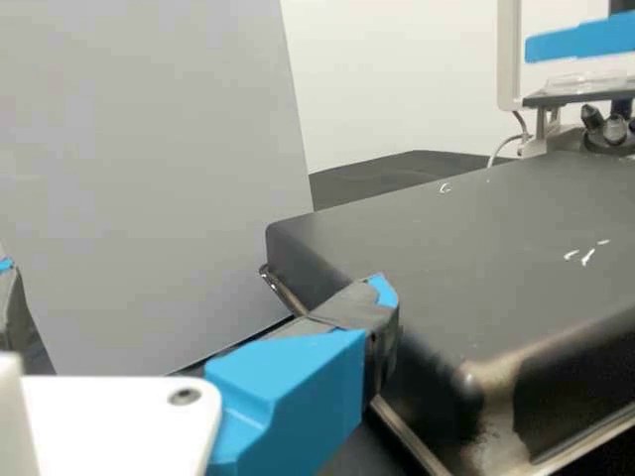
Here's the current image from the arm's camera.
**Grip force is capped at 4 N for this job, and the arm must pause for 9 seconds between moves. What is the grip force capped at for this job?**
The grip force is capped at 4 N.

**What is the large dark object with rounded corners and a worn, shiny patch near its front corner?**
It looks like a black metal tray or pan turned upside down.

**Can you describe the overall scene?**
A gripper with blue and grey fingers reaches in from the lower left beside a large black object with a scuffed surface. A plain grey panel stands on the left, and part of what looks like a microscope is at the upper right. Behind them is a plain pale wall.

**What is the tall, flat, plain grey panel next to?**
The grey panel is next to the left side of the large black object with rounded corners.

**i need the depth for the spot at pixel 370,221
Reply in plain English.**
Roughly 356 millimeters from the viewpoint.

